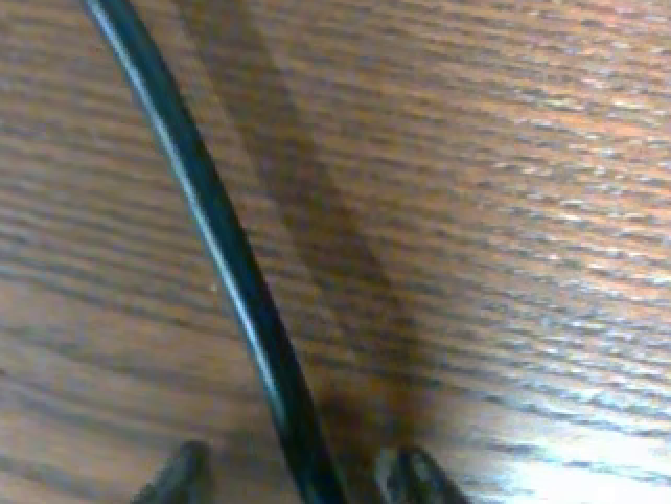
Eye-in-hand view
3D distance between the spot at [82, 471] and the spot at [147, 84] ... 2.3 inches.
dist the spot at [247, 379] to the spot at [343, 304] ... 0.7 inches.
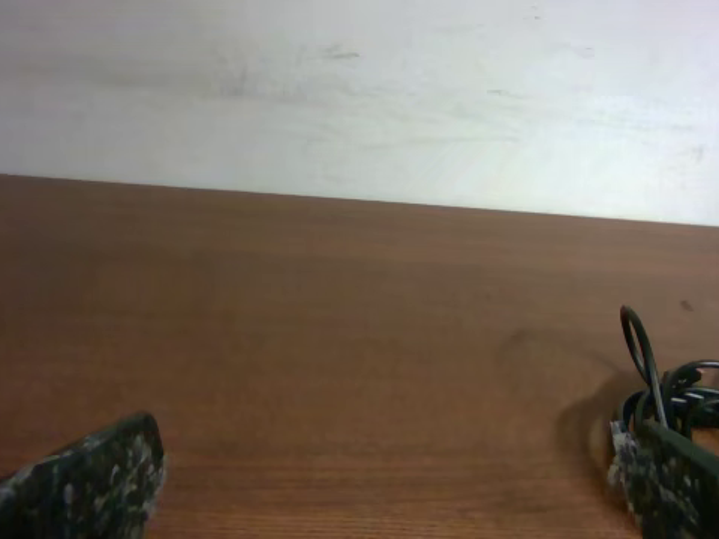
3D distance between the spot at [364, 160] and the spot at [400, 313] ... 10.1 inches.
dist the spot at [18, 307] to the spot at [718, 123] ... 29.5 inches.
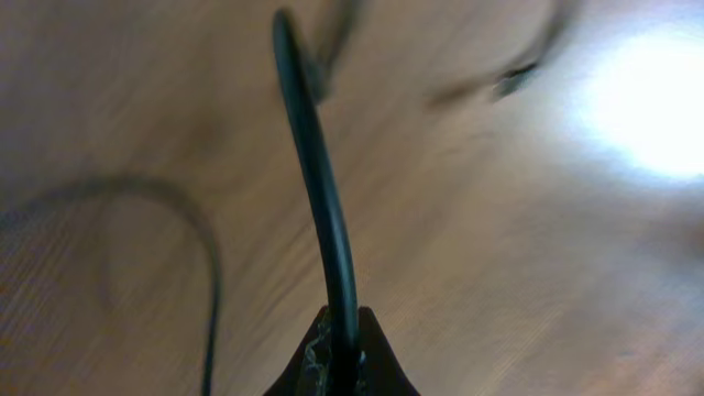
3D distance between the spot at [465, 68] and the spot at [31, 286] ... 15.1 inches.
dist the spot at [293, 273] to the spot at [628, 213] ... 9.9 inches.
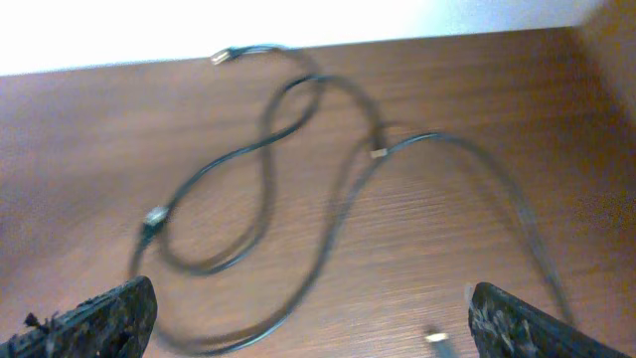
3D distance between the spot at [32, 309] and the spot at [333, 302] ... 10.7 inches.
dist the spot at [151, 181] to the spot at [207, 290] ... 5.1 inches.
